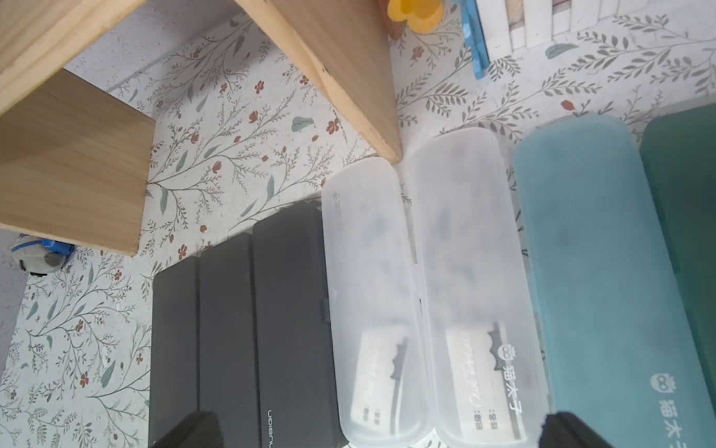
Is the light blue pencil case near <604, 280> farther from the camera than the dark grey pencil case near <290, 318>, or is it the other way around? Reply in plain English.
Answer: The dark grey pencil case is further.
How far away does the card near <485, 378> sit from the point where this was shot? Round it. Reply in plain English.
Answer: Looks like 0.23 metres.
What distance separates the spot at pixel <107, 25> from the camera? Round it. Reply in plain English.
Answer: The camera is 0.18 metres from the spot at pixel <107, 25>.
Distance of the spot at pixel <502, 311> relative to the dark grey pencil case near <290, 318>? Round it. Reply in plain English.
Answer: About 0.18 metres apart.
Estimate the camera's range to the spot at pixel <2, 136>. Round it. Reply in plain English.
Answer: Its depth is about 0.39 metres.
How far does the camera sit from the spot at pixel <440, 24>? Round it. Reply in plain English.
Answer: Somewhere near 0.34 metres.
